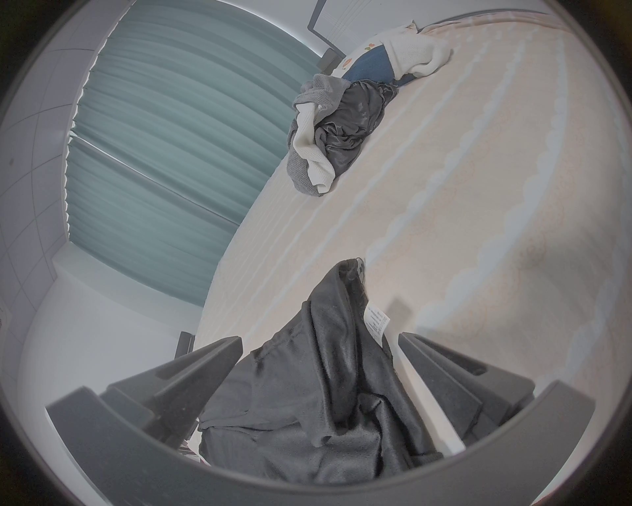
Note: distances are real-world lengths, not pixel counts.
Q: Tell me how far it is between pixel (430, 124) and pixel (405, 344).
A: 0.234 m.
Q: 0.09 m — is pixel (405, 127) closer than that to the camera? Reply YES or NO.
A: NO.
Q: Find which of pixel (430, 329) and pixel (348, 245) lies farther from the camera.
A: Pixel (348, 245).
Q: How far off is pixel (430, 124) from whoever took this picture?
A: 0.151 m.
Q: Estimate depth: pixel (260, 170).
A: 1.422 m.
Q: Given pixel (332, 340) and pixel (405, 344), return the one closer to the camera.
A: Pixel (405, 344).
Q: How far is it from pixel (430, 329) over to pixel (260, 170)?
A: 1.653 m.
